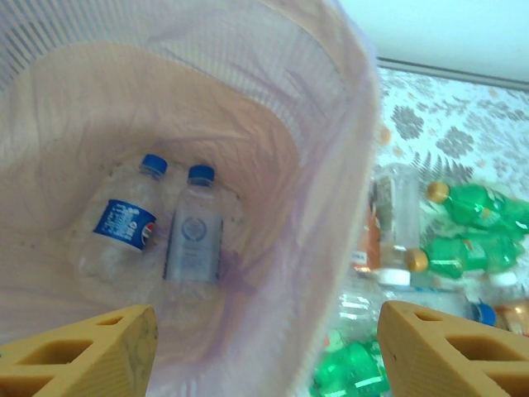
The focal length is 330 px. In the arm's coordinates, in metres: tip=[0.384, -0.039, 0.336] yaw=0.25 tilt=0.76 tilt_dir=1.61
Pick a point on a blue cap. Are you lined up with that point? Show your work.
Blue cap: pixel (153, 161)
Spot straight below the gripper: (221, 305)
Offset right in the image ≈ -0.085 m
Offset up in the image ≈ 0.167 m
Image right, in the arm's axes = (cos(yaw), sin(yaw)) = (cos(0.25), sin(0.25)) = (0.969, 0.247)
Image up, in the arm's axes = (-sin(yaw), cos(yaw)) = (-0.247, 0.969)
Move = offset right × image right + offset up × image up = -0.085 × (0.969, 0.247) + 0.167 × (-0.247, 0.969) = (-0.124, 0.141) m
Target = tip + move = (0.384, -0.039) + (-0.124, 0.141) = (0.260, 0.102) m
Length of the move = √((-0.124)² + 0.141²) = 0.188 m
Lined up (within 0.02 m)? 0.188 ≥ 0.02, so no
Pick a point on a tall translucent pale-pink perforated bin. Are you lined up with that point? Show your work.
Tall translucent pale-pink perforated bin: pixel (259, 90)
Spot straight below the gripper: (221, 305)
Offset right in the image ≈ 0.016 m
Offset up in the image ≈ 0.149 m
Image right, in the arm's axes = (cos(yaw), sin(yaw)) = (cos(0.25), sin(0.25)) = (0.969, 0.247)
Image up, in the arm's axes = (-sin(yaw), cos(yaw)) = (-0.247, 0.969)
Move = offset right × image right + offset up × image up = 0.016 × (0.969, 0.247) + 0.149 × (-0.247, 0.969) = (-0.021, 0.148) m
Target = tip + move = (0.384, -0.039) + (-0.021, 0.148) = (0.363, 0.109) m
Length of the move = √((-0.021)² + 0.148²) = 0.149 m
Lined up (within 0.02 m)? 0.149 ≥ 0.02, so no
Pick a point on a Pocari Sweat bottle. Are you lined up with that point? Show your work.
Pocari Sweat bottle: pixel (193, 250)
Spot straight below the gripper: (221, 305)
Offset right in the image ≈ -0.032 m
Offset up in the image ≈ 0.058 m
Image right, in the arm's axes = (cos(yaw), sin(yaw)) = (cos(0.25), sin(0.25)) = (0.969, 0.247)
Image up, in the arm's axes = (-sin(yaw), cos(yaw)) = (-0.247, 0.969)
Move = offset right × image right + offset up × image up = -0.032 × (0.969, 0.247) + 0.058 × (-0.247, 0.969) = (-0.045, 0.048) m
Target = tip + move = (0.384, -0.039) + (-0.045, 0.048) = (0.339, 0.009) m
Length of the move = √((-0.045)² + 0.048²) = 0.066 m
Lined up (within 0.02 m)? 0.066 ≥ 0.02, so no
